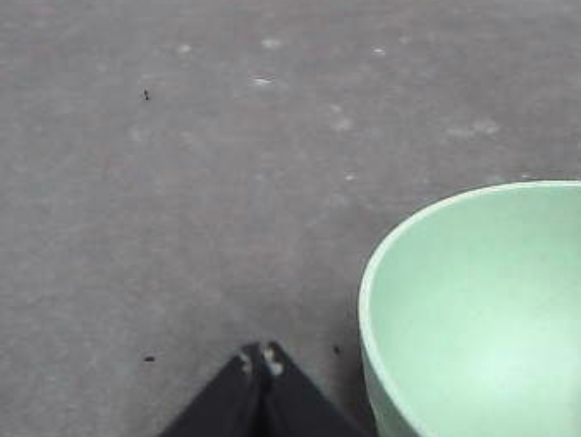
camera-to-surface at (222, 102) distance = 504 mm.
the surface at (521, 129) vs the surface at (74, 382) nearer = The surface at (74, 382).
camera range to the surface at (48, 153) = 440 mm.
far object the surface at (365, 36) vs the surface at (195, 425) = The surface at (365, 36).
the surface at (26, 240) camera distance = 368 mm.
